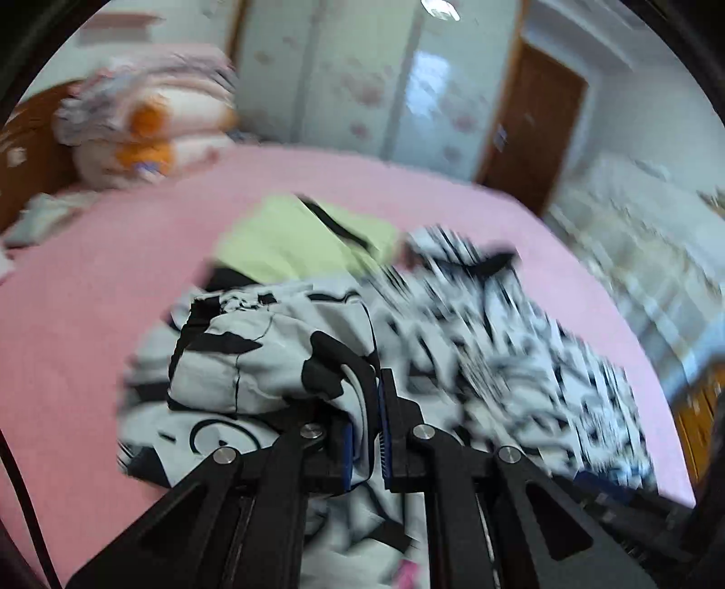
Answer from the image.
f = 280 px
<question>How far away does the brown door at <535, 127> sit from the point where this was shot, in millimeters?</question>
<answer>about 1877 mm</answer>
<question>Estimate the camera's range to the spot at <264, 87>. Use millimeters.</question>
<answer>about 1484 mm</answer>
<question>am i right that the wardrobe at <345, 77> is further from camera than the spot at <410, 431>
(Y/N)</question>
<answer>Y</answer>
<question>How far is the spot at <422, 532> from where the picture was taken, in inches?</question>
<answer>about 6.9 in</answer>
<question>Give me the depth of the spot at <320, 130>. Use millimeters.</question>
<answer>about 1700 mm</answer>
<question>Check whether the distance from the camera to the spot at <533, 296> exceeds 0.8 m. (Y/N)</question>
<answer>N</answer>
